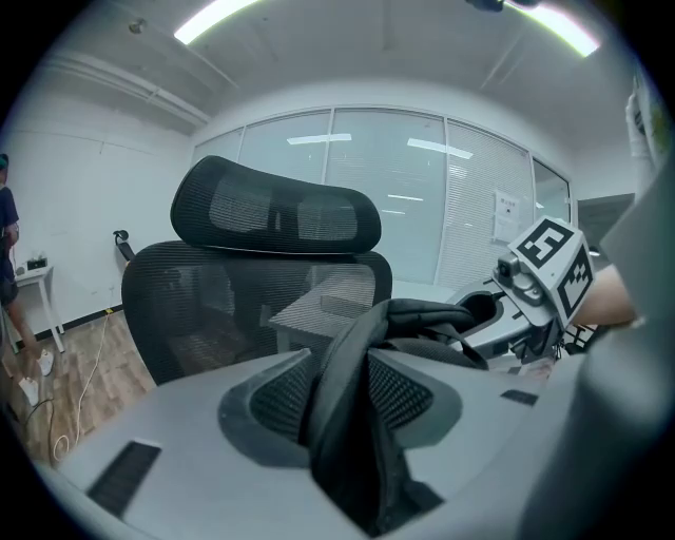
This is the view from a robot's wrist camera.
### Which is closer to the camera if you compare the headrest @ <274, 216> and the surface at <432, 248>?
The headrest @ <274, 216>.

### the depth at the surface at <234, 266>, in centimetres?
Approximately 21.5 cm.

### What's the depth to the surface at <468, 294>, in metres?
Approximately 0.171 m.

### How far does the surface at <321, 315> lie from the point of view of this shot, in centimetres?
Approximately 29.9 cm.

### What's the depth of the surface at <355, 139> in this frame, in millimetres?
Approximately 1192 mm.

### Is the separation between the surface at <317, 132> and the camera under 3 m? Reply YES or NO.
YES.

